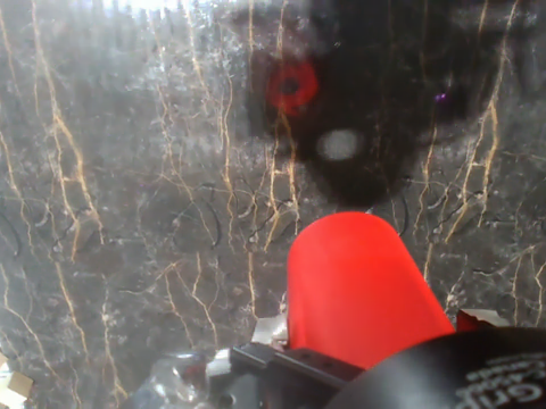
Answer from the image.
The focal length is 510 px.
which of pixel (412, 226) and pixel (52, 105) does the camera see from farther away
pixel (412, 226)
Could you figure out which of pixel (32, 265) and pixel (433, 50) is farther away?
pixel (32, 265)
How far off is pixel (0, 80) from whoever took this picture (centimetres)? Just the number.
32.4
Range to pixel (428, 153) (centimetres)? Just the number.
37.5
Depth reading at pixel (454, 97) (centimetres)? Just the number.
35.3
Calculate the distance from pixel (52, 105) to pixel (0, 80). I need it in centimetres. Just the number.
3.3
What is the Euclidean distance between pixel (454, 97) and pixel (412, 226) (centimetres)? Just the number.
10.7
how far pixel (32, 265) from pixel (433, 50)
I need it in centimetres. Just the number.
32.9
